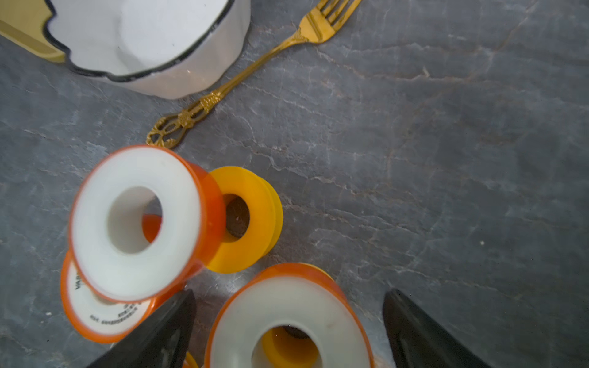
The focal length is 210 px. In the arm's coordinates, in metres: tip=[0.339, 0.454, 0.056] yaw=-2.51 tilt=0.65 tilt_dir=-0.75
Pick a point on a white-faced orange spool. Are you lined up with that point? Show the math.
White-faced orange spool: at (287, 318)
Spot straight below the gripper: (289, 300)
Error right in the picture ~ -0.002 m
Error up in the picture ~ -0.007 m
Picture right, in the arm's axes = (cos(yaw), sin(yaw)) = (cos(-2.51), sin(-2.51)) = (-0.807, -0.590)
Picture up, in the arm's axes = (-sin(yaw), cos(yaw)) = (0.590, -0.807)
Move = error right * picture right + error up * picture up = -0.002 * (-0.807, -0.590) + (-0.007) * (0.590, -0.807) = (-0.003, 0.007) m
New position = tip + move = (0.339, 0.454) + (-0.003, 0.007) = (0.336, 0.461) m
Length of the move = sqrt((-0.003)**2 + 0.007**2) = 0.008 m
Lined up (within 0.02 m)? 0.008 < 0.02, so yes
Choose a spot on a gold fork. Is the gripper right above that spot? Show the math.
Gold fork: at (315, 26)
Spot straight below the gripper: (289, 300)
Error right in the picture ~ 0.014 m
Error up in the picture ~ 0.166 m
Picture right, in the arm's axes = (cos(yaw), sin(yaw)) = (cos(-2.51), sin(-2.51)) = (-0.807, -0.590)
Picture up, in the arm's axes = (-sin(yaw), cos(yaw)) = (0.590, -0.807)
Move = error right * picture right + error up * picture up = 0.014 * (-0.807, -0.590) + 0.166 * (0.590, -0.807) = (0.087, -0.142) m
New position = tip + move = (0.339, 0.454) + (0.087, -0.142) = (0.426, 0.312) m
Length of the move = sqrt(0.087**2 + (-0.142)**2) = 0.167 m
Lined up (within 0.02 m)? 0.167 >= 0.02, so no
